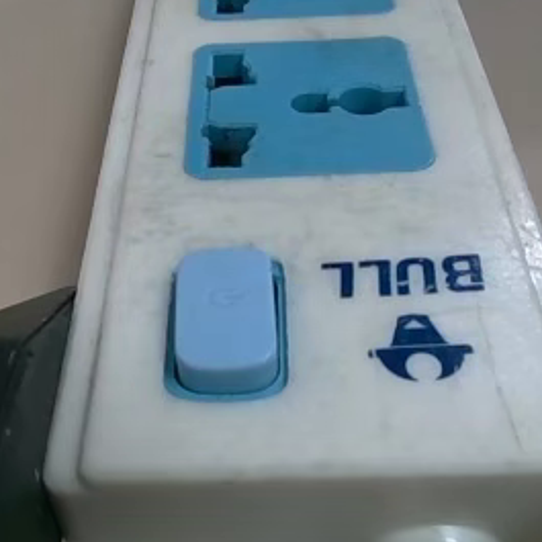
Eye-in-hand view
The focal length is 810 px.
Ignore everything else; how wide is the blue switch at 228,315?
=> Just about 1.2 centimetres.
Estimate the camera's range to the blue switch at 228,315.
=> Roughly 8.2 centimetres from the viewpoint.
